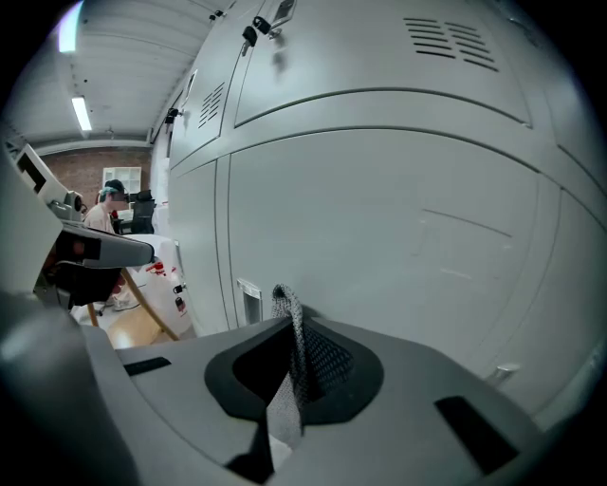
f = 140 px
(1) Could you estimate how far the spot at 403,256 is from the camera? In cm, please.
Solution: 7.6 cm
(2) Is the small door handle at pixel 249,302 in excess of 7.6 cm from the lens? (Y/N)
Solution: Y
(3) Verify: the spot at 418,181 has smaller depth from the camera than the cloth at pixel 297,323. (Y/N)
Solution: Y
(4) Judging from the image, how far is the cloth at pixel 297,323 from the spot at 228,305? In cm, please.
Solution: 15.2 cm
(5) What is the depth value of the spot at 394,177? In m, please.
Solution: 0.070 m
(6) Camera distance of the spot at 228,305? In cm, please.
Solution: 19.6 cm
